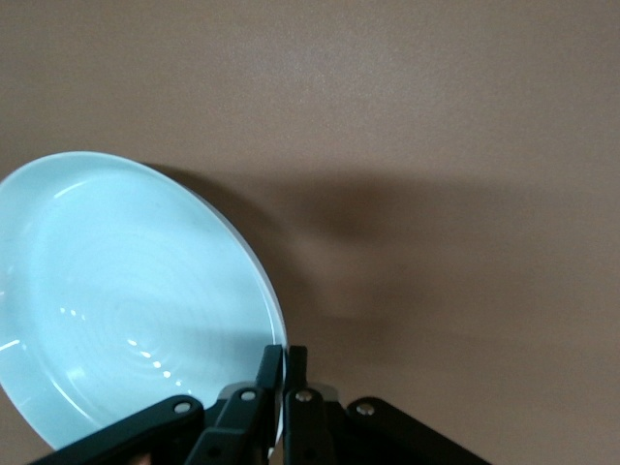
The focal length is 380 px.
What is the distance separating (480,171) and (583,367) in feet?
0.391

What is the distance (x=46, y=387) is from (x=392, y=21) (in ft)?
0.891

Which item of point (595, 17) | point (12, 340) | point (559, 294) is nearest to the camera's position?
point (595, 17)

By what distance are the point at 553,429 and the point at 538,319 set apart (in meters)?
0.068

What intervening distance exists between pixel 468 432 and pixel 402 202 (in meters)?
0.137

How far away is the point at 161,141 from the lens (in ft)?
0.614

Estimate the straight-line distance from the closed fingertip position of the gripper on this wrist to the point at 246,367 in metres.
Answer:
0.036

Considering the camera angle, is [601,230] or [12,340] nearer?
[601,230]

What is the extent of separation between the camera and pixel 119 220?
0.616ft

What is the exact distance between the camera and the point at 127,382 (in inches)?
8.47

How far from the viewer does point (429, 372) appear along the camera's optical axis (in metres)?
0.203

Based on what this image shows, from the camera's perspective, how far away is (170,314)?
199mm

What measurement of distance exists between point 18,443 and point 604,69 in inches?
15.19

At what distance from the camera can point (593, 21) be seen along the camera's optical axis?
0.520 ft

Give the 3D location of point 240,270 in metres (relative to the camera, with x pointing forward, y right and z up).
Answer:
(0.178, -0.034, -0.017)

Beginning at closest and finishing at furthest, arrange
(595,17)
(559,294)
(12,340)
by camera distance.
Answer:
(595,17), (559,294), (12,340)

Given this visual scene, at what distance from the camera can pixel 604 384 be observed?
0.196 meters

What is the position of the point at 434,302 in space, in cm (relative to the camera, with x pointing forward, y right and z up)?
(19.4, 6.3, -3.6)

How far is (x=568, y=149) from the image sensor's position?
17.1 centimetres

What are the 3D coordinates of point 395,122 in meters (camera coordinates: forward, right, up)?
(0.175, 0.039, 0.052)

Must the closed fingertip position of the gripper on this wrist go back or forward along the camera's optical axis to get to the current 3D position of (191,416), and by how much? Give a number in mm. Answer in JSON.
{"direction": "back", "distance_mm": 57}

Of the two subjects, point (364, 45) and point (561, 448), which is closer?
point (364, 45)

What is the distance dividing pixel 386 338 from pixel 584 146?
0.132 meters

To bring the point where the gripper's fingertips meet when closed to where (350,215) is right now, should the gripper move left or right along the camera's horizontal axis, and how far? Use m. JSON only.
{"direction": "right", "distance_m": 0.030}

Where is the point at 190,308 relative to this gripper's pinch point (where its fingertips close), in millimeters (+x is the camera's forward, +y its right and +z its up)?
(30, -53, 21)

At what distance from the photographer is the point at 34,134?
0.631ft
